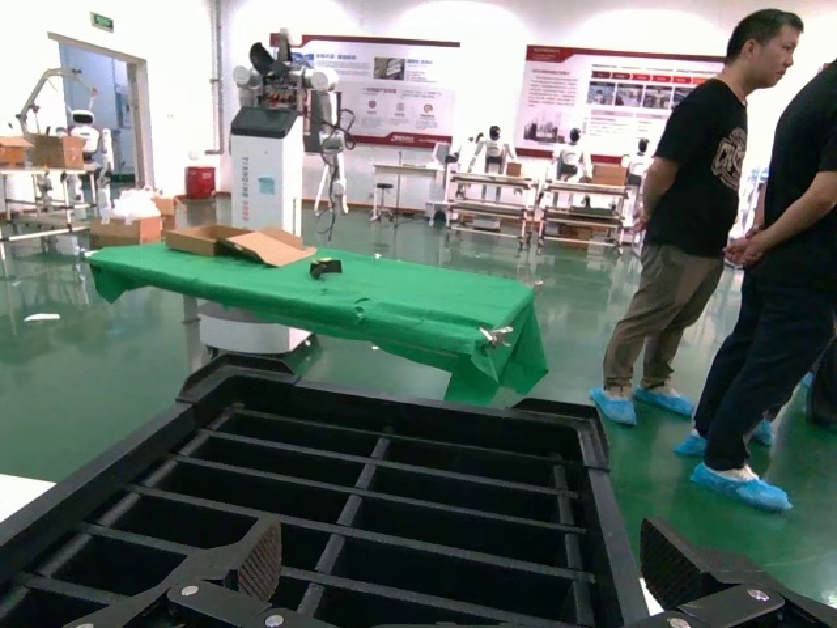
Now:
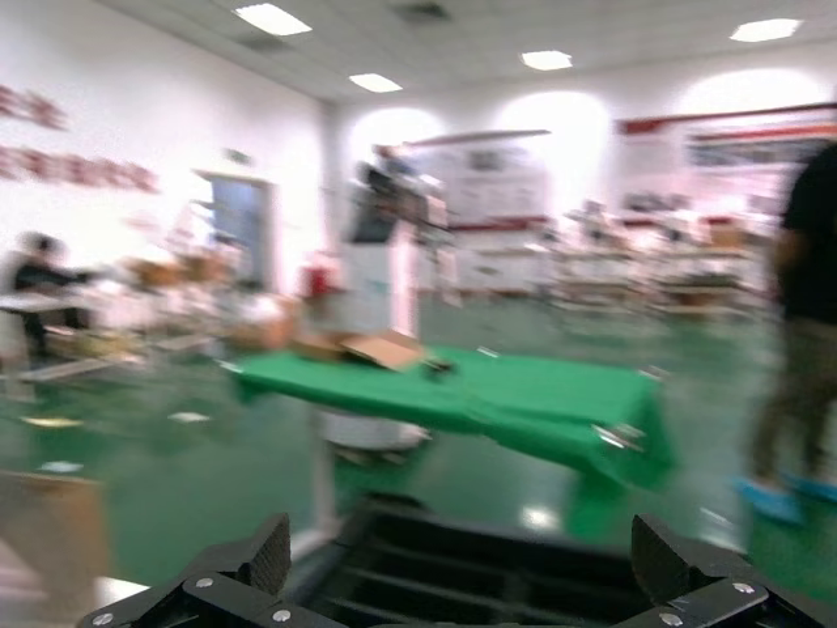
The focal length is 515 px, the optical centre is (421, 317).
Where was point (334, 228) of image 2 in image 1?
[218, 123]
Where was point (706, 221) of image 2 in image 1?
[597, 159]
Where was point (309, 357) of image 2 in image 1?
[182, 250]
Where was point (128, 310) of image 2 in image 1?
out of view
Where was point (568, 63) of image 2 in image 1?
out of view
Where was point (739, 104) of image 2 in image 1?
[640, 44]
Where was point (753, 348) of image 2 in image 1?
[624, 281]
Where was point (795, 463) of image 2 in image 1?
[646, 377]
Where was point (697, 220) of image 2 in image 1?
[589, 156]
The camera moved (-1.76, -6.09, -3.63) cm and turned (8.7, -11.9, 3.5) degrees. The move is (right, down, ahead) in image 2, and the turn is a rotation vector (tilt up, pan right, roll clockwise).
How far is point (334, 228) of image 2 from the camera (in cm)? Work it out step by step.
Same point in image 1: (218, 123)
Lens distortion: small
With the camera's turn undone = (218, 123) rotated by (-8.7, 11.9, -3.5) degrees = (332, 225)
Parallax in y = 225 − 228 = -3 px, too small to triangulate
Depth ≈ 790.2 cm
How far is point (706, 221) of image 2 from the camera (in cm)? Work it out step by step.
Same point in image 1: (597, 159)
Lens distortion: small
With the camera's turn undone = (597, 159) rotated by (-8.7, 11.9, -3.5) degrees = (709, 216)
Parallax in y = 216 − 221 = -5 px, too small to triangulate
Depth ≈ 590.3 cm
